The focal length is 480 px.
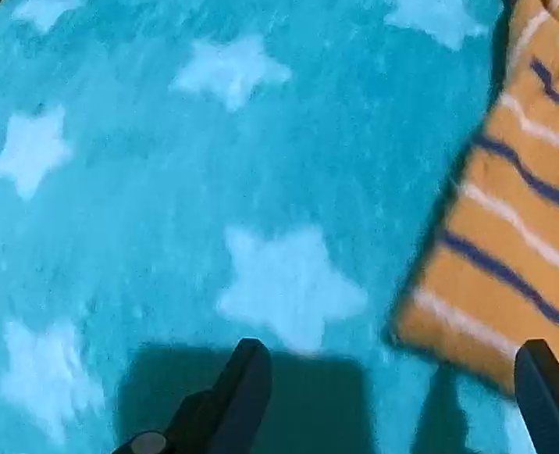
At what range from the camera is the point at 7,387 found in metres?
0.178

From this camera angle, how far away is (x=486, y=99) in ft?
0.685

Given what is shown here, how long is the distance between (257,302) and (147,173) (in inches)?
3.07

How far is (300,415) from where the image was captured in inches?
6.44

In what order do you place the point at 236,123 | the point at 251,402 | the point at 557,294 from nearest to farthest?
the point at 251,402
the point at 557,294
the point at 236,123

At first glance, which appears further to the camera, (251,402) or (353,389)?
(353,389)

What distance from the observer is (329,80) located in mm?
220

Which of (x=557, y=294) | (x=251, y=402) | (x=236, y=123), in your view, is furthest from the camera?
(x=236, y=123)

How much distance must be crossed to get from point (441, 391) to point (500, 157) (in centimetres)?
9.3

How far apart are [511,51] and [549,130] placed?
0.171 ft

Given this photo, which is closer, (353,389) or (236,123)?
(353,389)

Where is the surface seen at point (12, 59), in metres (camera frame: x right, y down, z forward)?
(-0.168, -0.096, 0.249)

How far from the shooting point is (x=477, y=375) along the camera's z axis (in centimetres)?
16.1

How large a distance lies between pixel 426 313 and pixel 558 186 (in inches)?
2.92

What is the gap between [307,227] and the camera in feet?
0.630

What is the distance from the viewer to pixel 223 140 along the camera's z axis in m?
0.213

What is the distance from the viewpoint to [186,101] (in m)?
0.224

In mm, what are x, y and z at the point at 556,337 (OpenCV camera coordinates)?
(101, 43, 155)

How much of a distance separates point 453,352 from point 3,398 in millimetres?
187

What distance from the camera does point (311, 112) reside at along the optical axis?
0.214 m

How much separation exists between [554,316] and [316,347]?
0.091 meters

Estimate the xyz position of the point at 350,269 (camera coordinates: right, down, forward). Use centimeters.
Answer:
(2.7, 1.6, 18.4)
